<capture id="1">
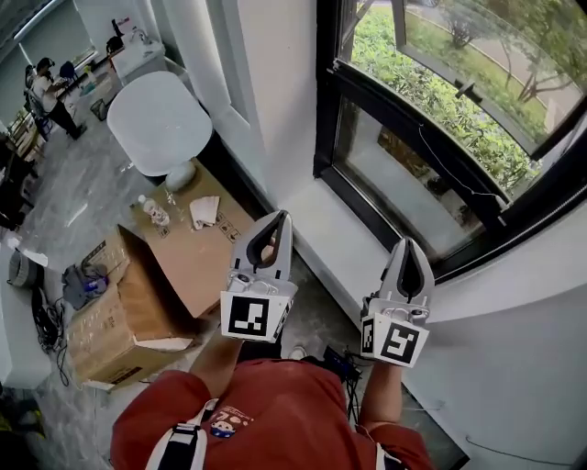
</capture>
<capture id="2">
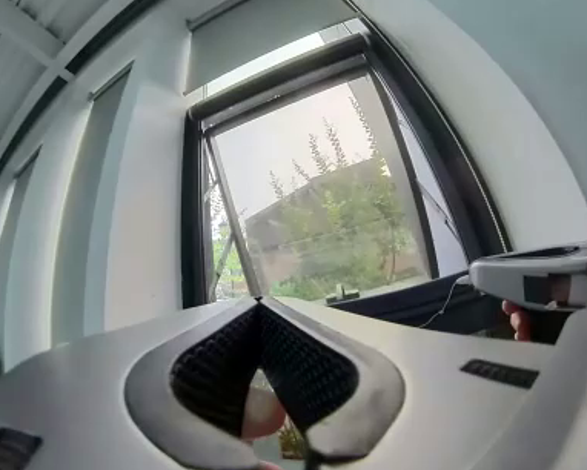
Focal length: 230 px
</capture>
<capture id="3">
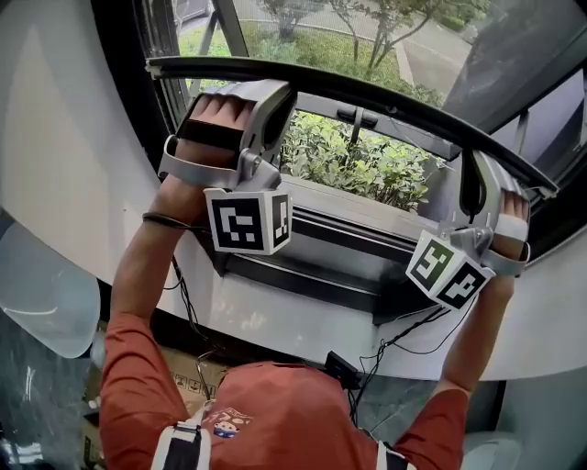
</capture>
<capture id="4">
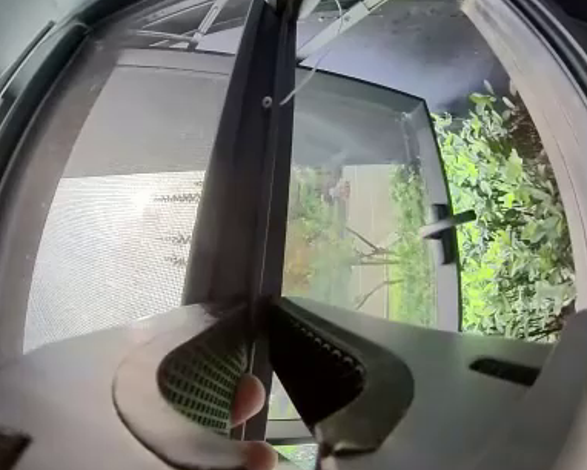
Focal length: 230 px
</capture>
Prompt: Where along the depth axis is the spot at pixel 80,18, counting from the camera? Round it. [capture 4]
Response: Roughly 23cm

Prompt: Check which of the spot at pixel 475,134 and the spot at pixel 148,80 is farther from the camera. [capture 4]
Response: The spot at pixel 475,134

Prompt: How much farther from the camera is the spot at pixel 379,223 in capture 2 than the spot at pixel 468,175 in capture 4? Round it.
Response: 28cm

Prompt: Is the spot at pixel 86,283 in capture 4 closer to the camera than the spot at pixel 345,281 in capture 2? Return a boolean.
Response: True

